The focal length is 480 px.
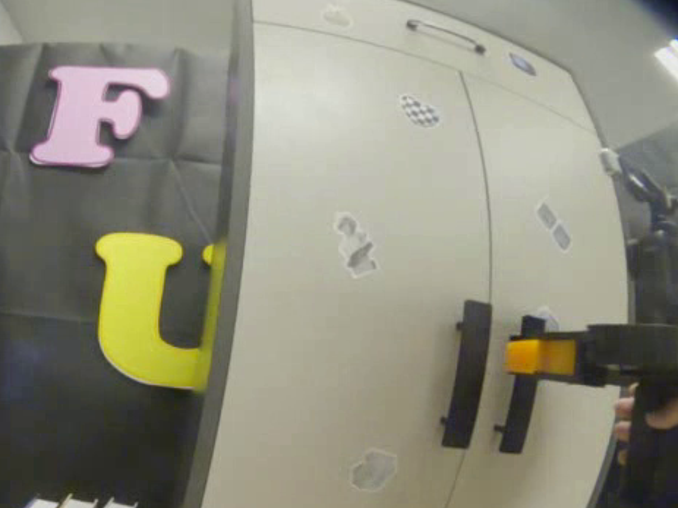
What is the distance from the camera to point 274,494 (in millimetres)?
383

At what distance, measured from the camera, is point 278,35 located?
20.09 inches

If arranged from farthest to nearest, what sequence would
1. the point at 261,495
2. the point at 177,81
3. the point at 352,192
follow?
the point at 177,81, the point at 352,192, the point at 261,495

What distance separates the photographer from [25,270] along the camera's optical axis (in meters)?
0.765

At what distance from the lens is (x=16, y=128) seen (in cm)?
84.9

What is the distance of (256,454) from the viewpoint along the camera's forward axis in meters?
0.385

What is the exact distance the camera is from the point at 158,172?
37.09 inches

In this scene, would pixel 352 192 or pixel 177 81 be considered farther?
pixel 177 81

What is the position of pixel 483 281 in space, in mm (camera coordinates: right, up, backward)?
(163, -23, -501)

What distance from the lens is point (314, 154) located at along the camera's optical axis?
0.471m

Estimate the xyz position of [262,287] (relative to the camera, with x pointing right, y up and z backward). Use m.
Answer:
(-0.069, -0.035, -0.419)

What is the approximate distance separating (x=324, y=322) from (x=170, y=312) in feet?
1.706

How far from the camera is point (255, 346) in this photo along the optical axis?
40.4cm

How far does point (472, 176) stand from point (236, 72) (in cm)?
28.5

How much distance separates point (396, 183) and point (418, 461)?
1.020 ft

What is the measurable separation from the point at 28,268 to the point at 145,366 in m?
0.330

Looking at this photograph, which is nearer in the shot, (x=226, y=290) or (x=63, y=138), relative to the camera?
(x=226, y=290)

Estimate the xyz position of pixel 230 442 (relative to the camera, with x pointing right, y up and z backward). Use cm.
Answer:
(-8.8, -19.0, -37.9)

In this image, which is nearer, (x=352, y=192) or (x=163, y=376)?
(x=352, y=192)

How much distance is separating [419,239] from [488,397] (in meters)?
0.195

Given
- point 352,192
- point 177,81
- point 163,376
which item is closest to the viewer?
point 352,192

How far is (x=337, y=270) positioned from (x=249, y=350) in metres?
0.120

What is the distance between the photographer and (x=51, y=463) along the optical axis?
67.9 cm
